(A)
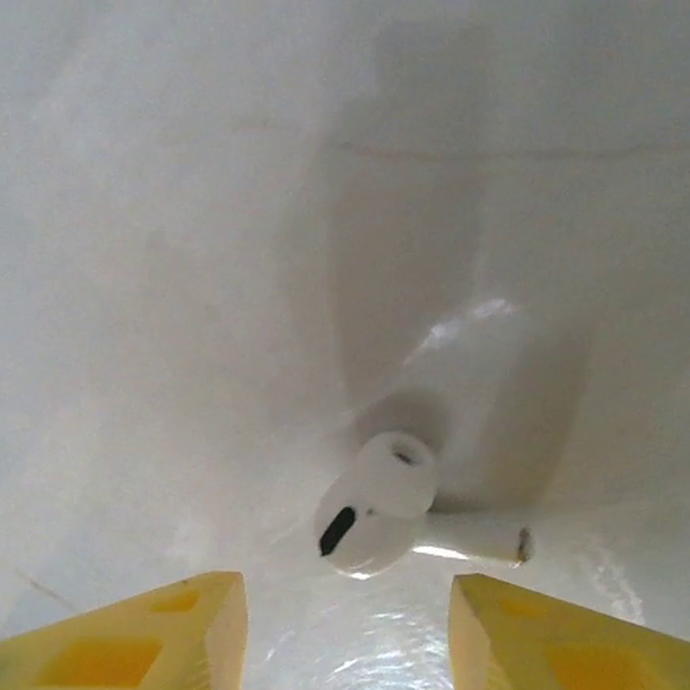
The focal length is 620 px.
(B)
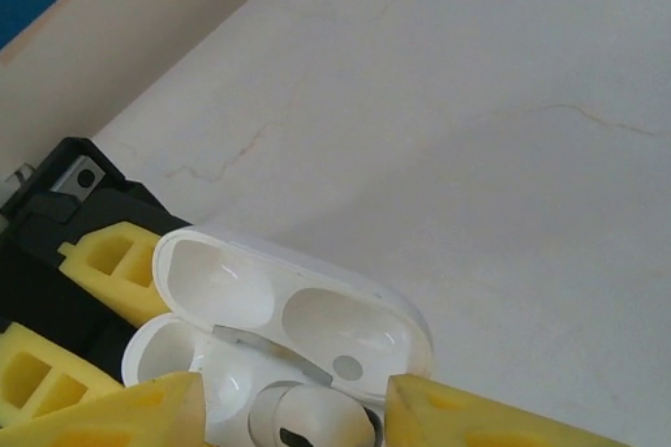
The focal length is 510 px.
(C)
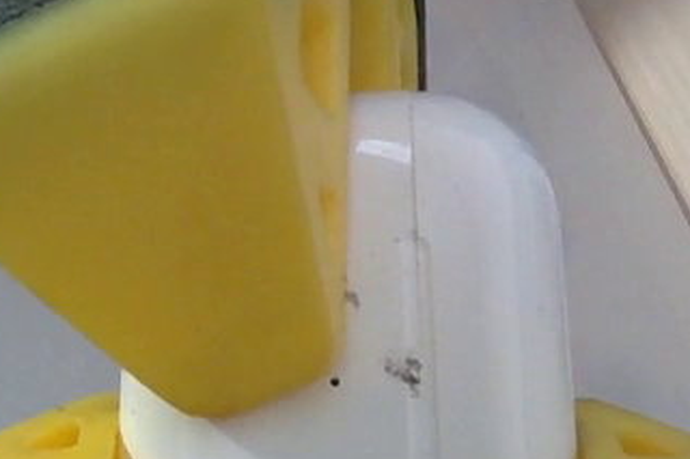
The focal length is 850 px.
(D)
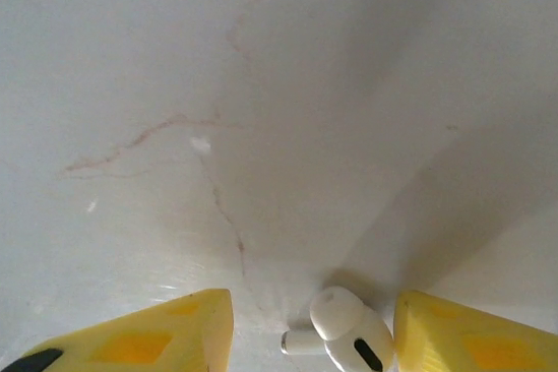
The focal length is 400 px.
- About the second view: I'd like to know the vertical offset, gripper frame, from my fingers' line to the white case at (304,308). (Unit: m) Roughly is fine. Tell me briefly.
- 0.01 metres up in the tool frame.
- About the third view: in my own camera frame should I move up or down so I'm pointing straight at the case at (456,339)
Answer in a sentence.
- Head up to aim at the case at (456,339).
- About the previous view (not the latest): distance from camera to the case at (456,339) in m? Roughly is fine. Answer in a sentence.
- The depth is 0.08 metres.
